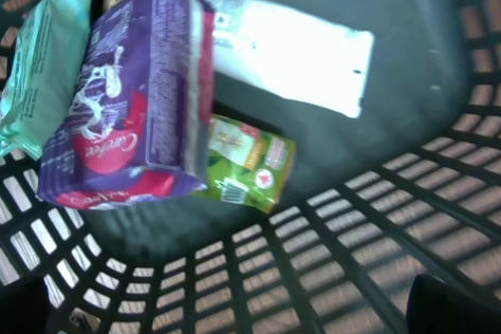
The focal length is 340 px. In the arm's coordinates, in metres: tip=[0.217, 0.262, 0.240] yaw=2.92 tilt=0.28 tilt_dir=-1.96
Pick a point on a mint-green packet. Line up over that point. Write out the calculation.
Mint-green packet: pixel (36, 99)
Spot straight below the gripper: (210, 175)
Gap right in the picture: about -0.100 m
Gap up in the picture: about 0.056 m
Picture right, in the arm's axes = (cos(yaw), sin(yaw)) = (cos(2.92), sin(2.92)) = (-0.976, 0.220)
Picture up, in the arm's axes = (-sin(yaw), cos(yaw)) = (-0.220, -0.976)
Move = gap right * picture right + gap up * picture up = -0.100 * (-0.976, 0.220) + 0.056 * (-0.220, -0.976) = (0.085, -0.077) m
Target = tip + move = (0.217, 0.262) + (0.085, -0.077) = (0.302, 0.185) m
Length of the move = sqrt(0.085^2 + (-0.077)^2) = 0.115 m
Already lined up (within 0.02 m)? 0.115 >= 0.02, so no
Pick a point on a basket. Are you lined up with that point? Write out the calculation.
Basket: pixel (278, 288)
Spot straight below the gripper: (210, 175)
Gap right in the picture: about 0.044 m
Gap up in the picture: about -0.065 m
Picture right, in the arm's axes = (cos(yaw), sin(yaw)) = (cos(2.92), sin(2.92)) = (-0.976, 0.220)
Picture up, in the arm's axes = (-sin(yaw), cos(yaw)) = (-0.220, -0.976)
Move = gap right * picture right + gap up * picture up = 0.044 * (-0.976, 0.220) + (-0.065) * (-0.220, -0.976) = (-0.029, 0.073) m
Target = tip + move = (0.217, 0.262) + (-0.029, 0.073) = (0.188, 0.335) m
Length of the move = sqrt((-0.029)^2 + 0.073^2) = 0.079 m
Lined up (within 0.02 m)? 0.079 >= 0.02, so no
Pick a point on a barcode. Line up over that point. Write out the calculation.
Barcode: pixel (234, 191)
Spot straight below the gripper: (210, 175)
Gap right in the picture: about 0.019 m
Gap up in the picture: about -0.013 m
Picture right, in the arm's axes = (cos(yaw), sin(yaw)) = (cos(2.92), sin(2.92)) = (-0.976, 0.220)
Picture up, in the arm's axes = (-sin(yaw), cos(yaw)) = (-0.220, -0.976)
Move = gap right * picture right + gap up * picture up = 0.019 * (-0.976, 0.220) + (-0.013) * (-0.220, -0.976) = (-0.016, 0.017) m
Target = tip + move = (0.217, 0.262) + (-0.016, 0.017) = (0.201, 0.279) m
Length of the move = sqrt((-0.016)^2 + 0.017^2) = 0.023 m
Already lined up (within 0.02 m)? 0.023 >= 0.02, so no
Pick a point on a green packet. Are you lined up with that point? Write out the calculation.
Green packet: pixel (253, 154)
Spot straight below the gripper: (210, 175)
Gap right in the picture: about 0.033 m
Gap up in the picture: about 0.018 m
Picture right, in the arm's axes = (cos(yaw), sin(yaw)) = (cos(2.92), sin(2.92)) = (-0.976, 0.220)
Picture up, in the arm's axes = (-sin(yaw), cos(yaw)) = (-0.220, -0.976)
Move = gap right * picture right + gap up * picture up = 0.033 * (-0.976, 0.220) + 0.018 * (-0.220, -0.976) = (-0.036, -0.010) m
Target = tip + move = (0.217, 0.262) + (-0.036, -0.010) = (0.181, 0.252) m
Length of the move = sqrt((-0.036)^2 + (-0.010)^2) = 0.037 m
Lined up (within 0.02 m)? 0.037 >= 0.02, so no
